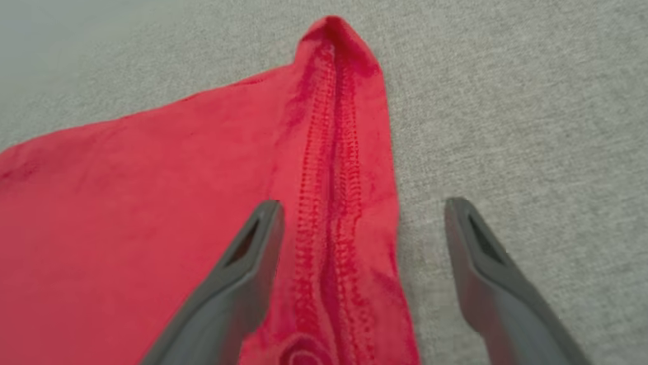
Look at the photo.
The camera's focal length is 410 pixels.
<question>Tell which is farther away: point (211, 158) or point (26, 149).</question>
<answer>That would be point (26, 149).</answer>
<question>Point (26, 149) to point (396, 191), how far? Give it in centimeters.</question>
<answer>Straight line: 18.3 centimetres.</answer>
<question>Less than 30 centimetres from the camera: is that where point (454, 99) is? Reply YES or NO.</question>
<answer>YES</answer>
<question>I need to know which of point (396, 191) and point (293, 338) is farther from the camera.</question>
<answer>Point (396, 191) lies farther out.</answer>
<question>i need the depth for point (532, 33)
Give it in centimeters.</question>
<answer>About 14.6 centimetres.</answer>
